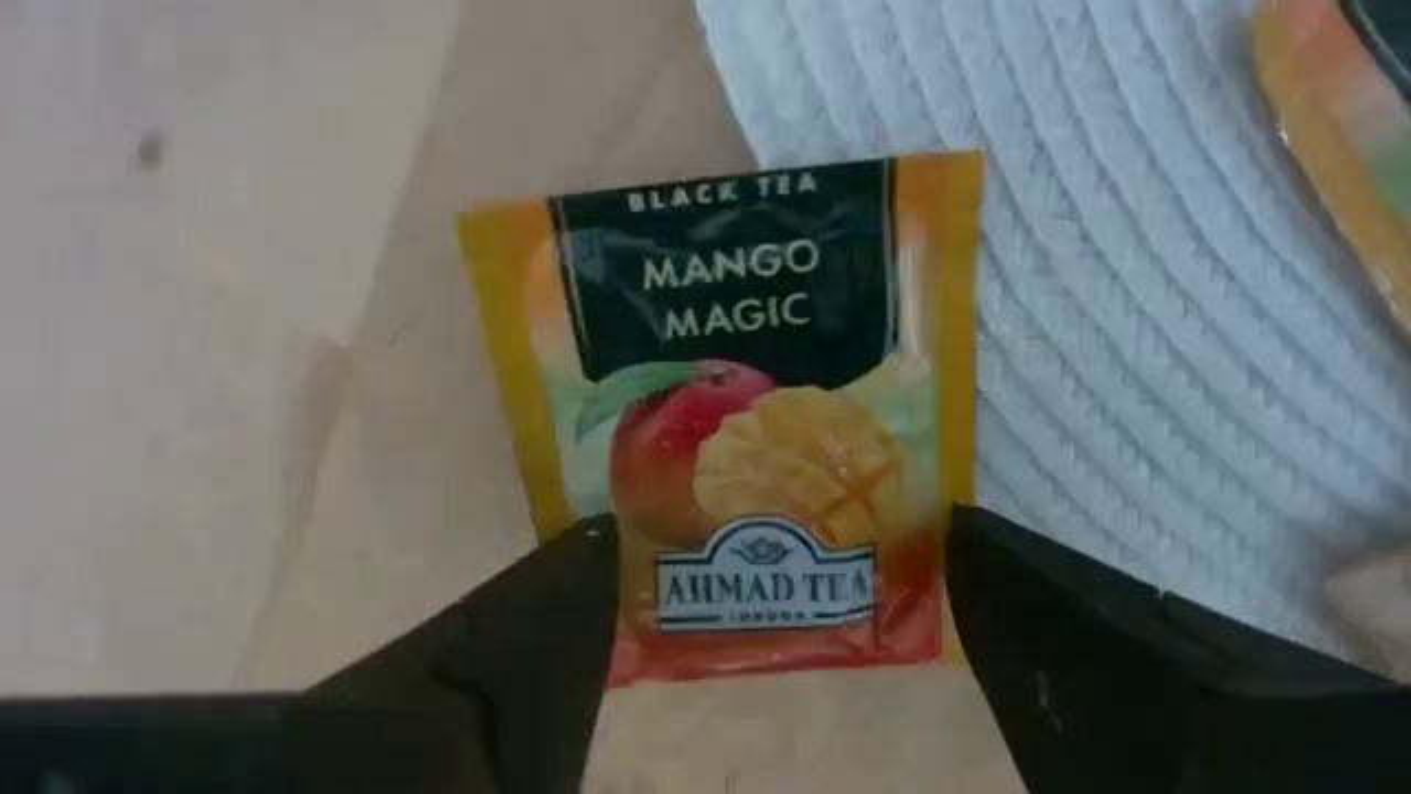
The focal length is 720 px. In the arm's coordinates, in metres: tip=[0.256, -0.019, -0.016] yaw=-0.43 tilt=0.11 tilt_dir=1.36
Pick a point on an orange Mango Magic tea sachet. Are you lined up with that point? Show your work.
Orange Mango Magic tea sachet: at (728, 316)
Where the gripper would land: (777, 528)
Gap right in the picture ≈ -0.008 m
Gap up in the picture ≈ 0.035 m
Picture right, in the arm's axes = (cos(yaw), sin(yaw)) = (cos(-0.43), sin(-0.43)) = (0.909, -0.417)
Picture up, in the arm's axes = (-sin(yaw), cos(yaw)) = (0.417, 0.909)
Move = gap right · picture right + gap up · picture up = -0.008 · (0.909, -0.417) + 0.035 · (0.417, 0.909) = (0.007, 0.035) m
Goal = tip + move = (0.256, -0.019) + (0.007, 0.035) = (0.263, 0.016) m
Distance to move = √(0.007² + 0.035²) = 0.036 m
Lined up (within 0.02 m)? 0.036 ≥ 0.02, so no
